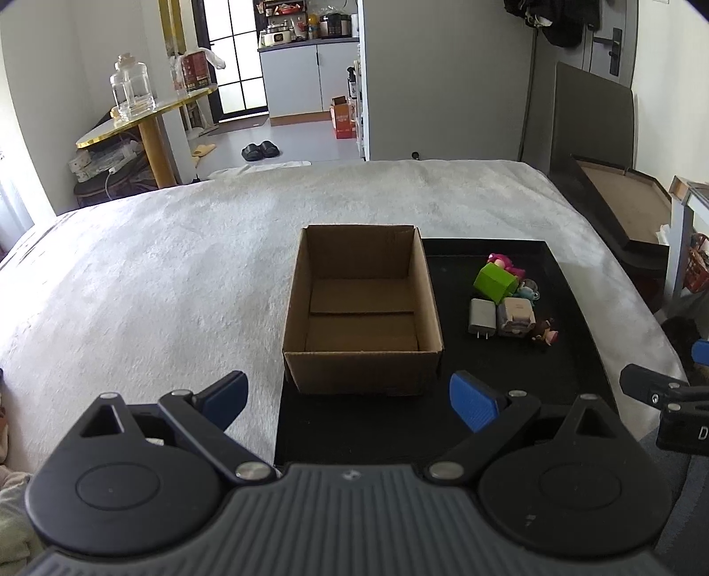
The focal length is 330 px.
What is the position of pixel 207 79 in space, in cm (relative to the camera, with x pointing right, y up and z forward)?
(-52.3, 79.3, 93.3)

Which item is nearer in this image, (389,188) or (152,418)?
(152,418)

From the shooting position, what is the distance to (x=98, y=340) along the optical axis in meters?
0.449

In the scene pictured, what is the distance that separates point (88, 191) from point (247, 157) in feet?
3.782

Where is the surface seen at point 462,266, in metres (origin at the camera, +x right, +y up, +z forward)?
(0.184, 0.047, 0.514)

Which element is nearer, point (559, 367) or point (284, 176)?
point (559, 367)

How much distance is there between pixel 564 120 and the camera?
0.744 meters

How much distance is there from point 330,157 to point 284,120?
1.007m

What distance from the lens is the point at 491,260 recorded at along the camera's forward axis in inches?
18.86

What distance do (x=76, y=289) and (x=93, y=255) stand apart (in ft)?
0.418

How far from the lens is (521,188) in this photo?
70.1cm

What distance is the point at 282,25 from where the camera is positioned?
82.05 inches

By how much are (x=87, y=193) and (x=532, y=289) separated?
5.960 ft

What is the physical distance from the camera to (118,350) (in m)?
0.433

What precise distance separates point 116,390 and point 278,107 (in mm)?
2862

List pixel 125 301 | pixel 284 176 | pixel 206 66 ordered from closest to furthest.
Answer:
pixel 125 301
pixel 284 176
pixel 206 66

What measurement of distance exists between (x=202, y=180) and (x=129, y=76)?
4.422ft

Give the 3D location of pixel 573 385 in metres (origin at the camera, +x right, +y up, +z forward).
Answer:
(0.297, -0.119, 0.351)

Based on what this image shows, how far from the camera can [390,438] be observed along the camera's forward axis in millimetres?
332

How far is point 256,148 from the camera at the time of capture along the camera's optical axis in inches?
81.30

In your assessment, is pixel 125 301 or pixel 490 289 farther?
pixel 125 301

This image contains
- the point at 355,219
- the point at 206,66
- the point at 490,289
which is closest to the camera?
the point at 490,289

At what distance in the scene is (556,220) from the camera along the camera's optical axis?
1.999ft
